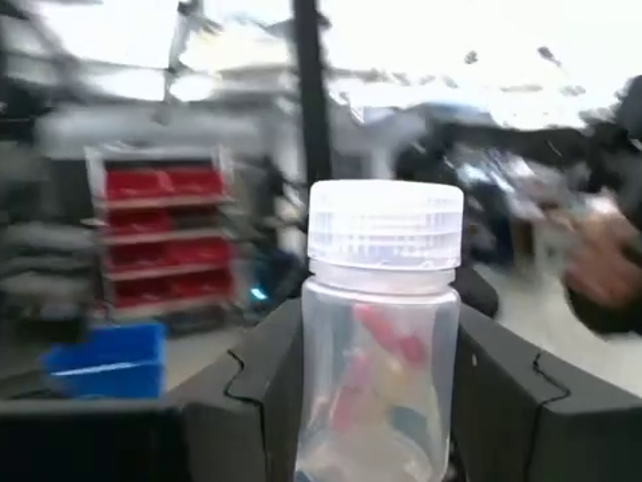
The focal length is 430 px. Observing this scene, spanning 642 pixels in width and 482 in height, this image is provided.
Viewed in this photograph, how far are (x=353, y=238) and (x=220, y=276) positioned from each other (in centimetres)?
380.6

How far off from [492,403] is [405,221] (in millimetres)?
36

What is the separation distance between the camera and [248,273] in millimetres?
3780

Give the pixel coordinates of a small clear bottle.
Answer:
[379, 334]

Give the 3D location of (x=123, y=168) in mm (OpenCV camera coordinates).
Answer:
(-1587, -586, 3522)

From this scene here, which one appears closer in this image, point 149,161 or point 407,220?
point 407,220

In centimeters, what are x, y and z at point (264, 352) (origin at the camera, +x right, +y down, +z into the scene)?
(-1.0, 1.9, 7.4)

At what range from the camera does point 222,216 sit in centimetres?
373.0

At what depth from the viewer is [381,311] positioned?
0.273 ft

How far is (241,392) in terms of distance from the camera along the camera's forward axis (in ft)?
0.198

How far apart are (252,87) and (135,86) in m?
0.889

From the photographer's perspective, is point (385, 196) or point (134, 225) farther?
point (134, 225)

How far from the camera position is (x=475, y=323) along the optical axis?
8.7 centimetres

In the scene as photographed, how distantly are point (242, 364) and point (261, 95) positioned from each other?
3668 mm

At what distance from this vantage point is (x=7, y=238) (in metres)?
0.214

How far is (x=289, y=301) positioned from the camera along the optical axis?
0.101 metres

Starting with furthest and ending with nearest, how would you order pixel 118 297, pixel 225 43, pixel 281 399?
pixel 118 297, pixel 225 43, pixel 281 399

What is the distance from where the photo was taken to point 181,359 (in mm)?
3261
